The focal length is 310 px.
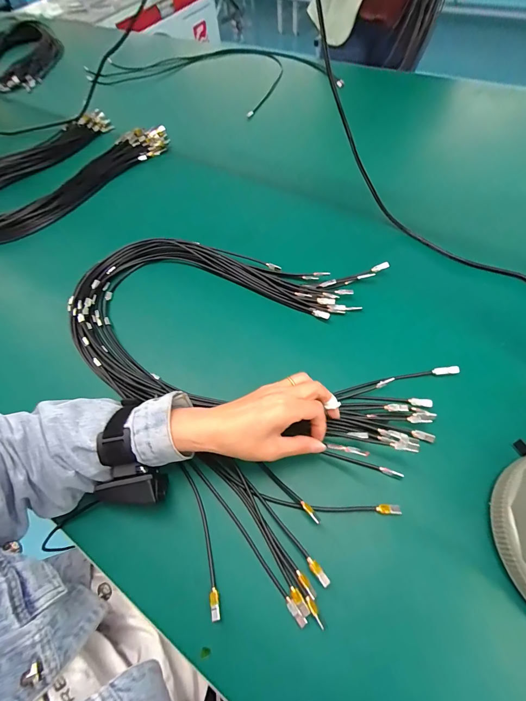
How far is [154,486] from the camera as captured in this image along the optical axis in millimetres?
304

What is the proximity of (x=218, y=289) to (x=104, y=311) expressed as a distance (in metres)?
0.189

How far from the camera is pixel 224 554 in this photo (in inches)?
12.36

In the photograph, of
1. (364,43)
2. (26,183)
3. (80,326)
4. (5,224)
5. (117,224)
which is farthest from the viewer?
(364,43)

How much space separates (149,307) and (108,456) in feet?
0.902

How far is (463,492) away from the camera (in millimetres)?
314

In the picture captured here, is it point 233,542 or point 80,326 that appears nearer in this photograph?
point 233,542

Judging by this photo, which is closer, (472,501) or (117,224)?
(472,501)

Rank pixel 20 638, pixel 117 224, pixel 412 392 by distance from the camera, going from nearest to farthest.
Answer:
1. pixel 20 638
2. pixel 412 392
3. pixel 117 224

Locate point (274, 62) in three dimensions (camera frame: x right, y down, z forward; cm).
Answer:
(3.7, -96.1, 103.0)

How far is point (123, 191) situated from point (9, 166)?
0.761ft

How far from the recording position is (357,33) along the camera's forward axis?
104.8 centimetres

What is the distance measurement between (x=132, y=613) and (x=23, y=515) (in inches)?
6.31

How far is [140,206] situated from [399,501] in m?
0.918

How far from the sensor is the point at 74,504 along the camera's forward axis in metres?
0.336

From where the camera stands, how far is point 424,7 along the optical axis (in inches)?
35.13

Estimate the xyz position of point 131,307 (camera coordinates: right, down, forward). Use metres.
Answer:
(-0.215, -0.071, 0.506)

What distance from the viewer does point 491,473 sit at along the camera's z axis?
322 millimetres

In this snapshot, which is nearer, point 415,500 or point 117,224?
point 415,500

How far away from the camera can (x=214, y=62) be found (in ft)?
3.408

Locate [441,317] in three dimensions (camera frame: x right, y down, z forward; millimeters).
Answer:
(257, -48, 446)

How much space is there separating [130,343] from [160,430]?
27.4cm

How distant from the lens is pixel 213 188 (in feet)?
2.957
